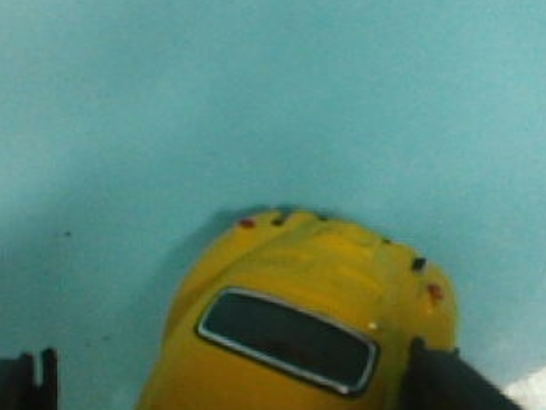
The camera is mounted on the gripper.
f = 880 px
Q: Depth estimate for the point at (147, 13), please.
[1] 689 mm [2] 172 mm [3] 434 mm [4] 273 mm
A: [2] 172 mm
Q: Measure the point at (460, 350) to the point at (541, 59), straight line.
[1] 56 mm [2] 31 mm
A: [1] 56 mm
Q: The point at (99, 319) — depth?
[1] 286 mm [2] 167 mm
A: [2] 167 mm
Q: how far the point at (147, 13) from the point at (342, 24)
[1] 11 mm [2] 38 mm [3] 6 mm [4] 21 mm
A: [2] 38 mm
Q: So how far away from us is the point at (342, 24) in this picture?
[1] 115 mm [2] 53 mm [3] 170 mm [4] 78 mm
A: [3] 170 mm
Q: Range to the point at (541, 59)?
[1] 256 mm [2] 388 mm [3] 111 mm [4] 169 mm
A: [4] 169 mm
Q: Estimate the camera's range to the point at (206, 212).
[1] 168 mm [2] 62 mm [3] 38 mm [4] 102 mm
A: [1] 168 mm
Q: Along the viewing direction, how far away is the point at (167, 256)?
[1] 360 mm [2] 78 mm [3] 773 mm [4] 168 mm
A: [4] 168 mm
